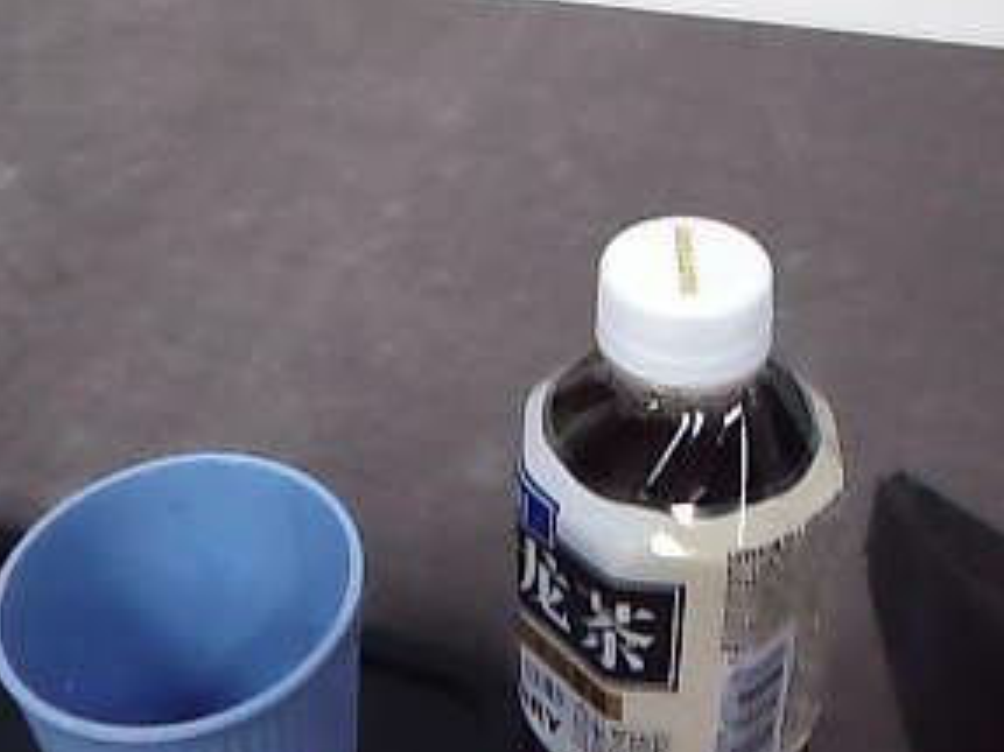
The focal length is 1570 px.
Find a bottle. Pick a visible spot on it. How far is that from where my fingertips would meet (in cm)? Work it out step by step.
Where the fingertips would meet: at (404, 534), depth ≈ 12.3 cm
Bottle: at (680, 456), depth ≈ 27.8 cm
Ahead = object depth - fingertip depth = 27.8 - 12.3 = 15.5 cm
Right of the fingertips ≈ 5.0 cm
Down from the fingertips ≈ 2.3 cm
Total distance = √(ahead² + right² + down²) = √(15.5² + 5.0² + 2.3²) = 16.4 cm
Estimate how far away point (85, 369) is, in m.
0.583
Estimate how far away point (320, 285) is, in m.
0.618
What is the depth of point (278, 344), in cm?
58.8
